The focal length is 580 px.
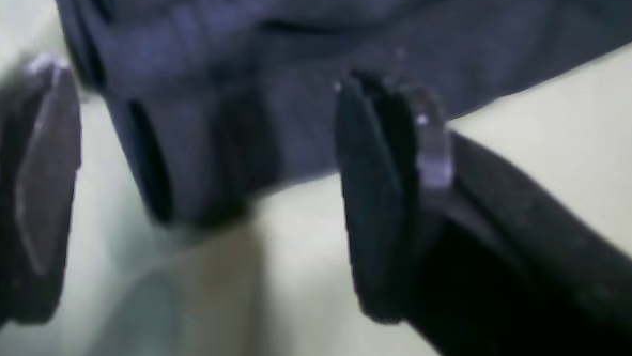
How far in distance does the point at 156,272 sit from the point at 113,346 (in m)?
0.020

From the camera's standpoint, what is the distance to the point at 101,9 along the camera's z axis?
4.98 inches

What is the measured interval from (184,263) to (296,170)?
0.038m

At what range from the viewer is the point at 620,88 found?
0.234 meters

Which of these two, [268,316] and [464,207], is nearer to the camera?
[464,207]

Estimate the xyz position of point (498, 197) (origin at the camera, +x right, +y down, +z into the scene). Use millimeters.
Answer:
(22, 2, 78)

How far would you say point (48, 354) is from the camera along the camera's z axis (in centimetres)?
12.7

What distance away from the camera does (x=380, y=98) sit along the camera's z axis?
0.293 ft

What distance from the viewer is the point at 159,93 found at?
0.446ft

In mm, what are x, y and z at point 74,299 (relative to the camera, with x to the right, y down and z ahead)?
(-57, 29, 130)

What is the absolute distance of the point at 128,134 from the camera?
5.35 inches

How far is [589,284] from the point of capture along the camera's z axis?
0.214 ft

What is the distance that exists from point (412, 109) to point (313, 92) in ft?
0.232

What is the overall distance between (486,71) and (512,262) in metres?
0.123

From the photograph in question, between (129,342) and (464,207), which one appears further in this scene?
(129,342)

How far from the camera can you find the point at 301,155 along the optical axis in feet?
0.502

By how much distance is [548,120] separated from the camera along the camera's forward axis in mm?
215

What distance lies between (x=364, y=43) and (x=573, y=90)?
0.319 feet

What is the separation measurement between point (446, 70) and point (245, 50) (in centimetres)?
6.4

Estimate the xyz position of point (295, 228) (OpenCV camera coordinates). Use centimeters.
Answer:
(-0.6, 1.3, 15.8)
